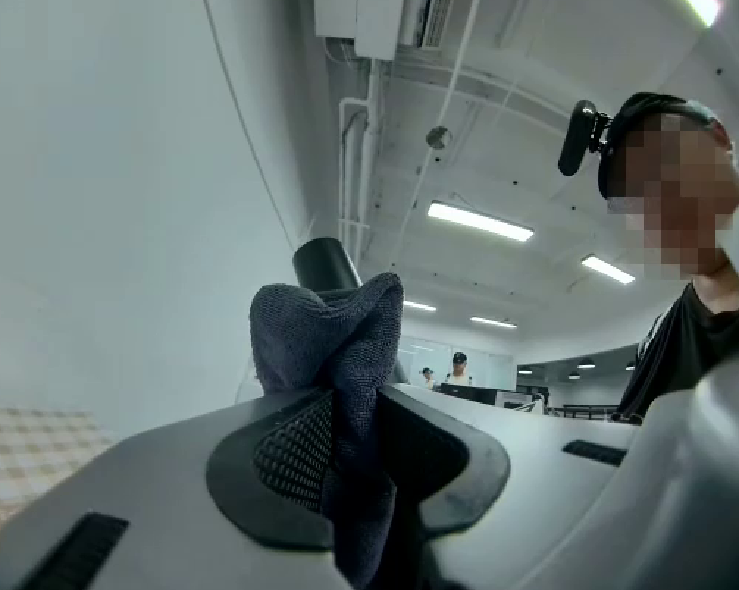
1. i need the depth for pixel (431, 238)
Close to 3.98m.
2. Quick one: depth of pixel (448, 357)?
It's roughly 5.51m from the lens.
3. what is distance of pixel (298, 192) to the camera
Depth: 1.96m.
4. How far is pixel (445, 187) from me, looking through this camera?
2.78m.
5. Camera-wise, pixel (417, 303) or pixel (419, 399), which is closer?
Pixel (419, 399) sits closer.
